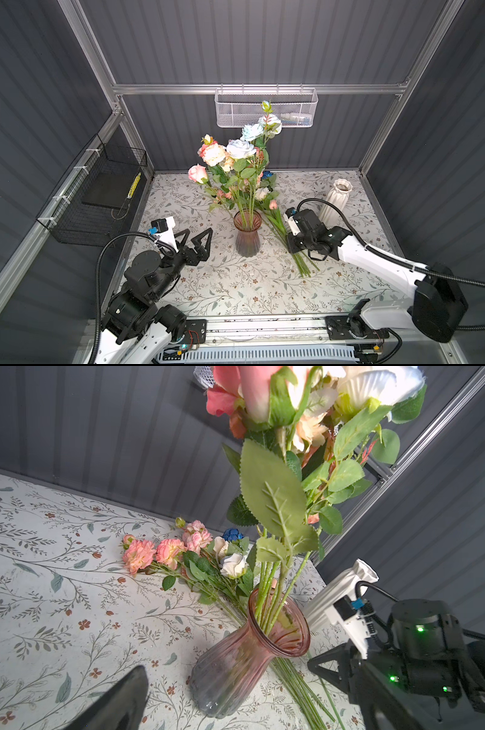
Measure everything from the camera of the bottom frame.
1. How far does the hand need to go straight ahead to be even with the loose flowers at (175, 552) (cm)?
The loose flowers at (175, 552): 38.1 cm.
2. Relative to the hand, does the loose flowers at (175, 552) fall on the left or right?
Looks like left.
